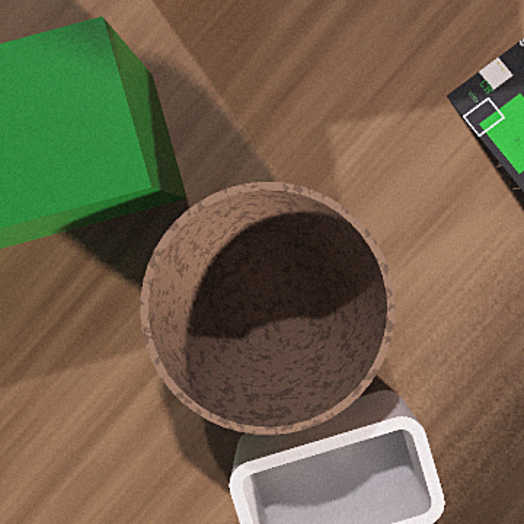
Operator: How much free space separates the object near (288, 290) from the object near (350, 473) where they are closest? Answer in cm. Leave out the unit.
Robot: 2
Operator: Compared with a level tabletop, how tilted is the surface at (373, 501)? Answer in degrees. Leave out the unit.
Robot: 90
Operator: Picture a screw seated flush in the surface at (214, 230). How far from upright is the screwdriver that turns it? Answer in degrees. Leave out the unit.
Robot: 75
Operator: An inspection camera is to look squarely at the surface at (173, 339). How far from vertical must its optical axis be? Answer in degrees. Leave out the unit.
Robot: 80
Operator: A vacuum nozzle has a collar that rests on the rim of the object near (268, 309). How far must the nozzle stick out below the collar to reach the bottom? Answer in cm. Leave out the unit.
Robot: 6
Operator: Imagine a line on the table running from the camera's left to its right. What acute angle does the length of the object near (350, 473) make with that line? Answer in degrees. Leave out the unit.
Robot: 17
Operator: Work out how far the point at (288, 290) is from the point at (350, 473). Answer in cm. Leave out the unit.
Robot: 9
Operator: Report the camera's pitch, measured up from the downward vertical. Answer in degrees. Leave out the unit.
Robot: 4
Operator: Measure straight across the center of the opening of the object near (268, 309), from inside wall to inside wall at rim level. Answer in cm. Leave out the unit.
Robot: 8
